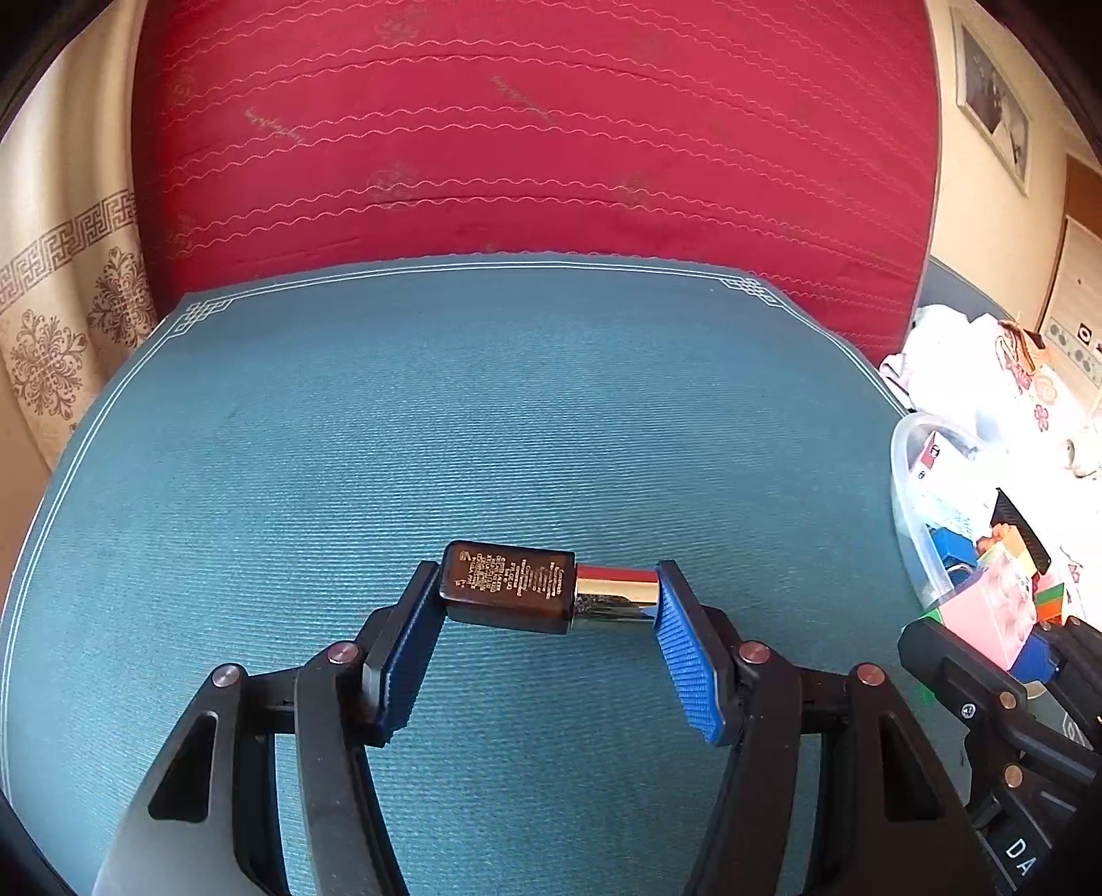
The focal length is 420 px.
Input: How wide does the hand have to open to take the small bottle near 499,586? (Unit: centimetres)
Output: 2 cm
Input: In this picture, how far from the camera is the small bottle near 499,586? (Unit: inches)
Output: 4 in
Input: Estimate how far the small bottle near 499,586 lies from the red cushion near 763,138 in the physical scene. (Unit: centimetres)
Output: 75 cm
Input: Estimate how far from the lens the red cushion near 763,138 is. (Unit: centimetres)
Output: 46 cm
